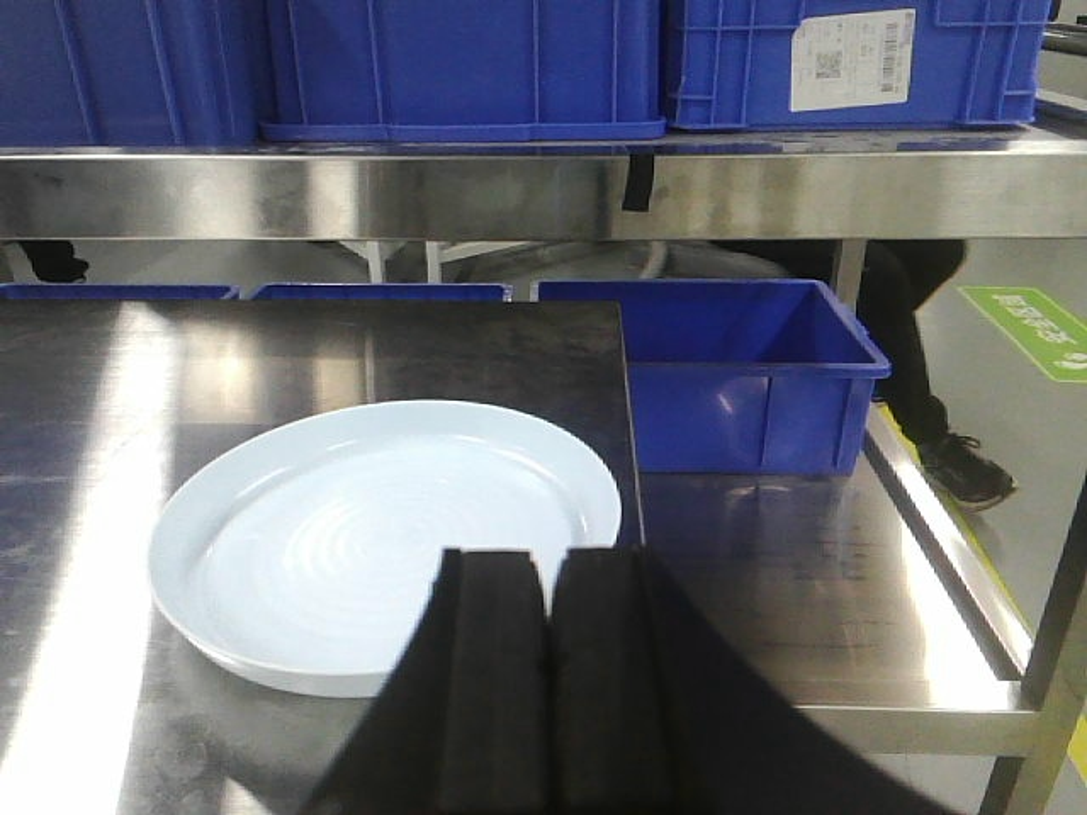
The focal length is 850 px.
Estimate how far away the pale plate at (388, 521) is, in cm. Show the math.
Physical size ~ 17.2 cm
Edge pixels: (188, 637), (556, 426)
Apparent size = sqrt((556 - 188)**2 + (637 - 426)**2) = 424 px
Depth = focal length * physical size / apparent size = 850 * 17.2 / 424 = 34.5 cm
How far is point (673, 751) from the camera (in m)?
0.078
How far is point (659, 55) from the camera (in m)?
0.749
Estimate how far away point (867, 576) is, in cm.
95.1
